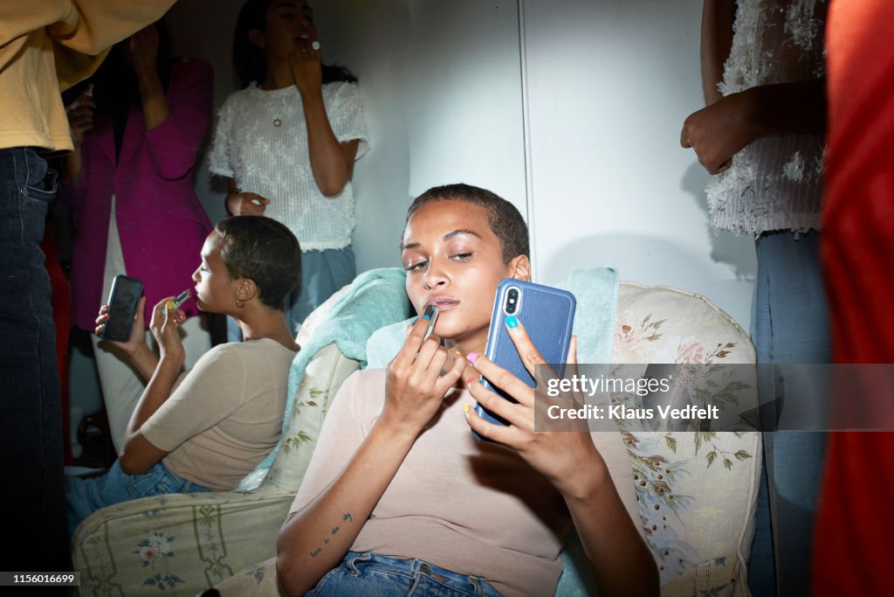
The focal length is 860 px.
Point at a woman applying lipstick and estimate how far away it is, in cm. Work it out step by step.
Position in the image: (218, 385)
Opposite edges: (73, 531), (285, 227)
Apparent size = √((285 − 73)² + (531 − 227)²) = 371 px
Physical size ≈ 82.8 cm
Depth = focal length × physical size / apparent size = 860 × 82.8 / 371 = 191.9 cm
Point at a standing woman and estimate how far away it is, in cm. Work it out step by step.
Position in the image: (138, 193)
Opposite edges: (120, 447), (152, 25)
Apparent size = √((152 − 120)² + (447 − 25)²) = 423 px
Physical size ≈ 107.0 cm
Depth = focal length × physical size / apparent size = 860 × 107.0 / 423 = 217.5 cm
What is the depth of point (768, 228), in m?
1.45
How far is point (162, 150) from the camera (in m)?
2.15
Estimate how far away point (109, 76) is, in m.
2.14
